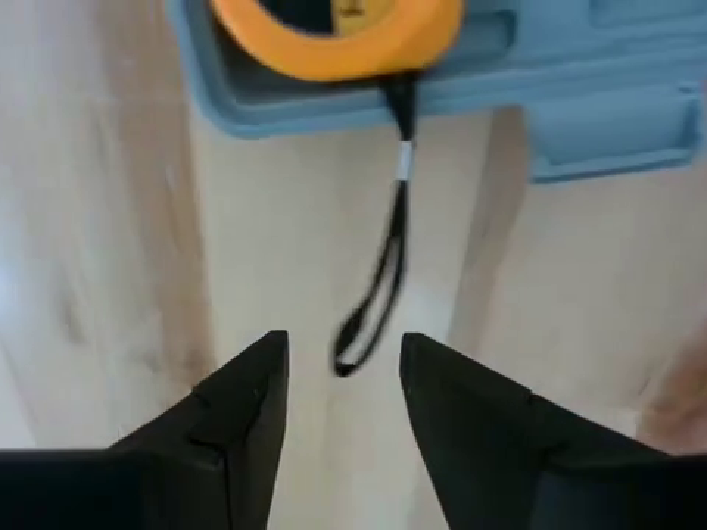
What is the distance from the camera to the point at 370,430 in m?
0.220

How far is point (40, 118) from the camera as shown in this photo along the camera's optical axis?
0.141m

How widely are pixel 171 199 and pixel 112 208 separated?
0.021 meters

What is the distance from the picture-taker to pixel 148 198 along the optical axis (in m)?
0.157

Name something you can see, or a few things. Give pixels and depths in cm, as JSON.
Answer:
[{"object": "orange tape measure", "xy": [336, 22], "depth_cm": 10.7}]

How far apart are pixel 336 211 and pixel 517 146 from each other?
0.061 m

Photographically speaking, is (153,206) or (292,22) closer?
(292,22)

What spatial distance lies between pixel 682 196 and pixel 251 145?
0.143 m

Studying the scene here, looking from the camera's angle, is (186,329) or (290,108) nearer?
(290,108)

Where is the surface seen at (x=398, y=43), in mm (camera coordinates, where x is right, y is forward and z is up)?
(10, 110, 50)

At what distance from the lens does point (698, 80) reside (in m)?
0.122

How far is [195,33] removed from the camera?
0.114 metres

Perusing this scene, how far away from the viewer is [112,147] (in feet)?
0.482

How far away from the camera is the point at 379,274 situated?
170 mm

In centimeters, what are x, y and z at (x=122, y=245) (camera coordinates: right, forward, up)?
(-8.3, 16.5, 0.7)

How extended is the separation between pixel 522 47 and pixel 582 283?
0.092 meters

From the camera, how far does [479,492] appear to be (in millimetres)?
73

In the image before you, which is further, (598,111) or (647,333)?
(647,333)
